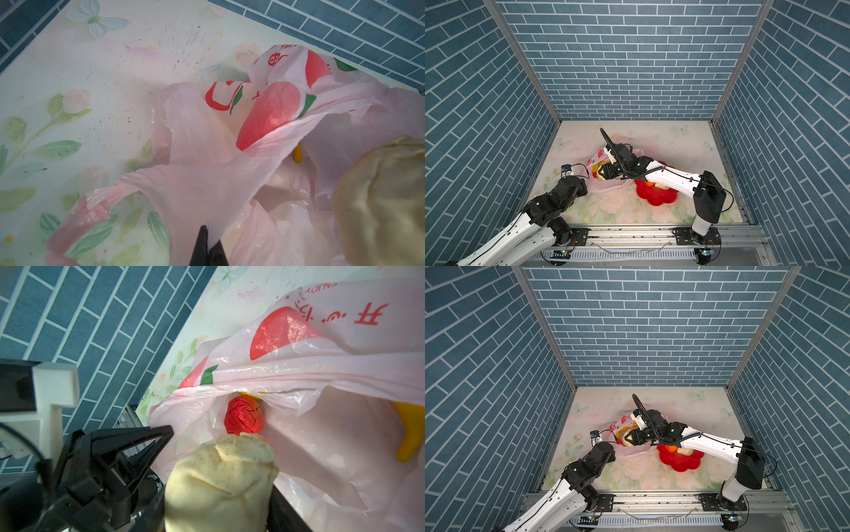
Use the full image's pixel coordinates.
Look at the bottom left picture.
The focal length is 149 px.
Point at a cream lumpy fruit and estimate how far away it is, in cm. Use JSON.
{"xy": [220, 480], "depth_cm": 7.3}
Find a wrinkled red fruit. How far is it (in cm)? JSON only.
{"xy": [244, 417], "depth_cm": 23.1}
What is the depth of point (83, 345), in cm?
38.1
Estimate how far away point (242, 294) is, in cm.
37.6
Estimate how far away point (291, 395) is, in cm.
10.0
